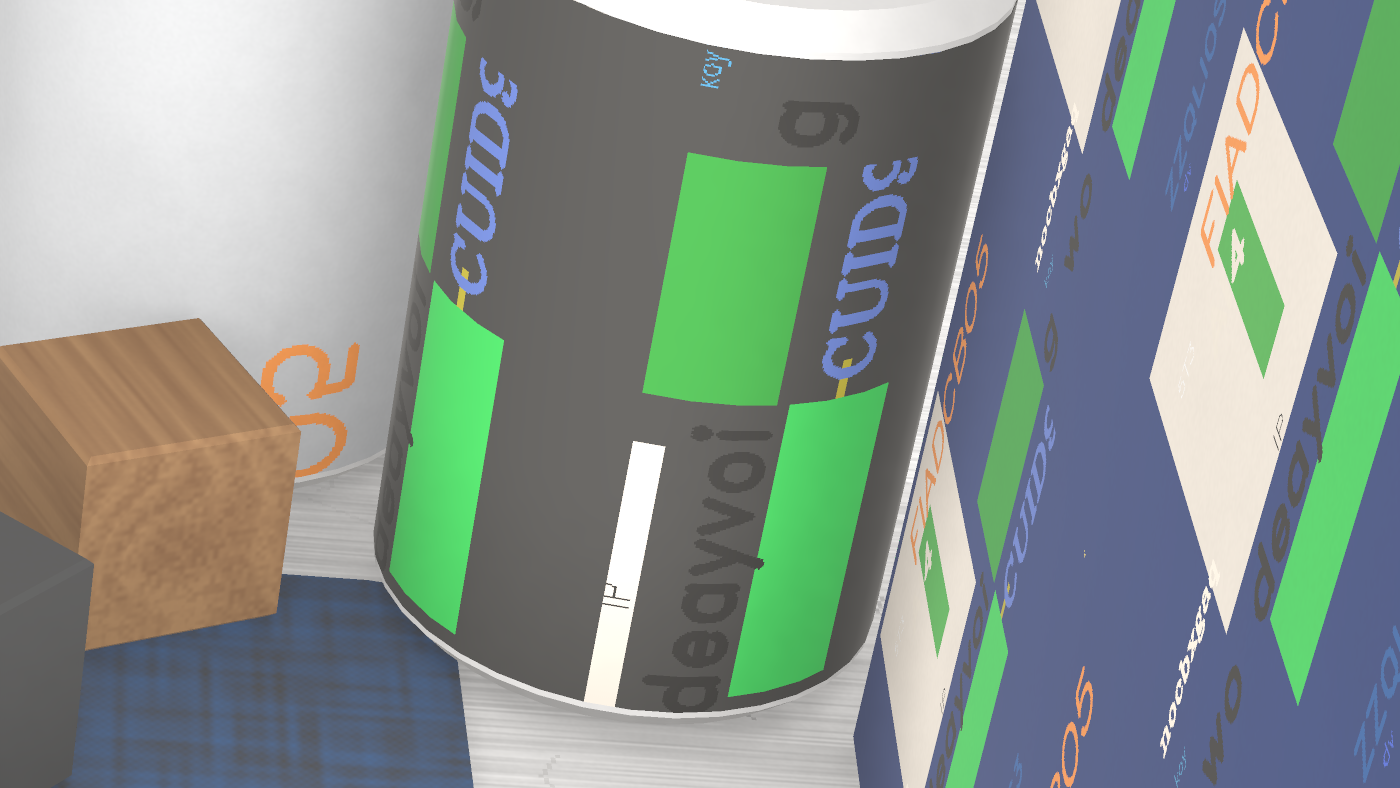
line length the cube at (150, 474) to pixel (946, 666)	11.2 centimeters.
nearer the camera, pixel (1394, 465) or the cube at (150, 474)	Pixel (1394, 465).
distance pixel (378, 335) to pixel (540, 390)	6.3 centimeters.
